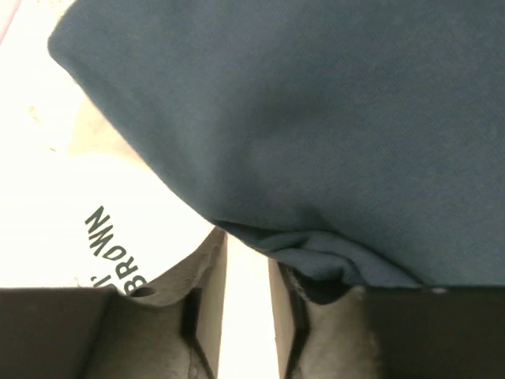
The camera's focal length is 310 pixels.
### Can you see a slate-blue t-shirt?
Yes

